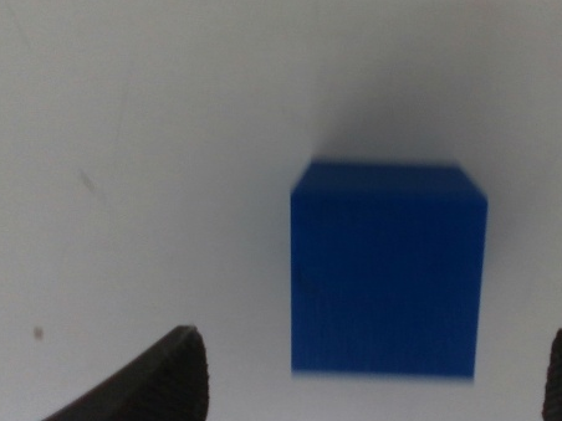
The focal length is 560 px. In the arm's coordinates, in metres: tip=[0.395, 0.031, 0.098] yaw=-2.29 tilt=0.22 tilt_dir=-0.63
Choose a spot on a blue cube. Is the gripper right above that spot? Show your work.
Blue cube: pixel (389, 219)
Spot straight below the gripper: (370, 330)
Offset right in the picture: about 0.004 m
Offset up in the picture: about 0.030 m
Picture right, in the arm's axes = (cos(yaw), sin(yaw)) = (cos(-2.29), sin(-2.29)) = (-0.659, -0.752)
Picture up, in the arm's axes = (-sin(yaw), cos(yaw)) = (0.752, -0.659)
Move = offset right * picture right + offset up * picture up = 0.004 * (-0.659, -0.752) + 0.030 * (0.752, -0.659) = (0.020, -0.023) m
Target = tip + move = (0.395, 0.031) + (0.020, -0.023) = (0.415, 0.008) m
Length of the move = sqrt(0.020^2 + (-0.023)^2) = 0.030 m
Lined up (within 0.02 m)? 0.030 >= 0.02, so no
